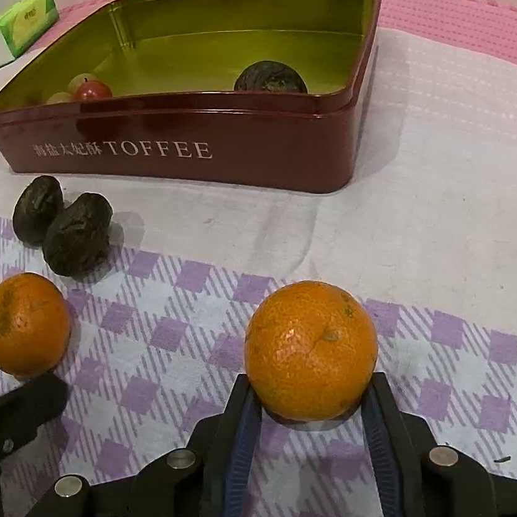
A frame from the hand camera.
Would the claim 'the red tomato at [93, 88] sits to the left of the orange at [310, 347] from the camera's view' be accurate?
Yes.
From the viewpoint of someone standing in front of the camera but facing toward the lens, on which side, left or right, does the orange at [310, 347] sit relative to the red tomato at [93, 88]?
Left.
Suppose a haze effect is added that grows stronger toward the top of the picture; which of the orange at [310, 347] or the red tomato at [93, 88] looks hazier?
The red tomato.
